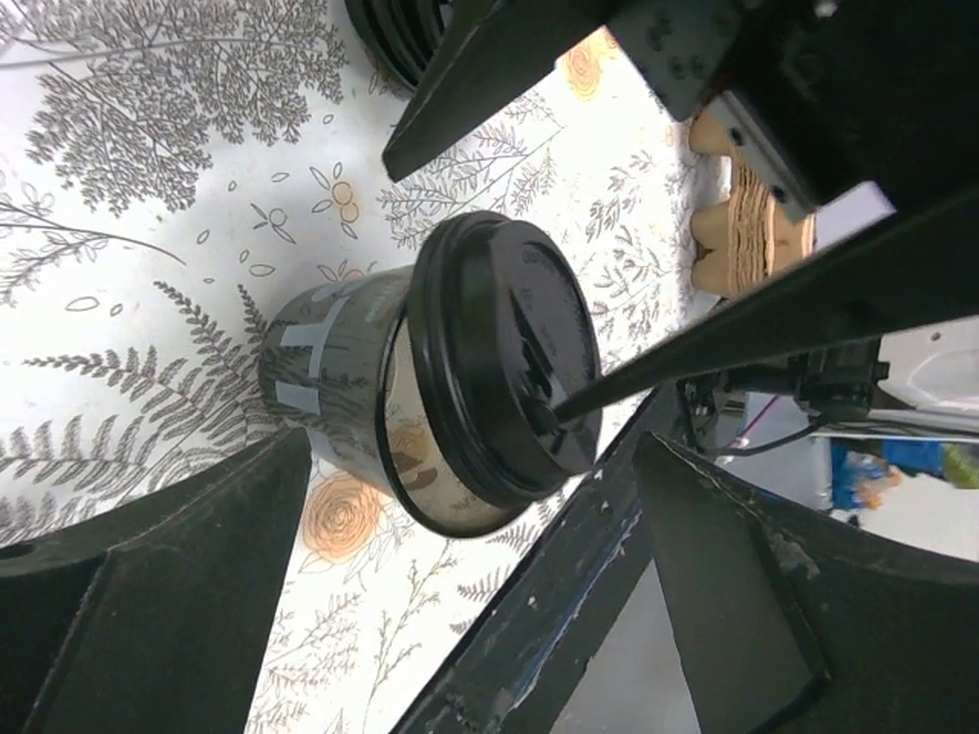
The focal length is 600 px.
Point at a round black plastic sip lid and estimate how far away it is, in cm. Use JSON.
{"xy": [505, 344], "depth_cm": 14.7}
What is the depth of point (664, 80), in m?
0.17
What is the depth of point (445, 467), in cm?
15.7
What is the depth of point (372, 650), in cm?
27.7
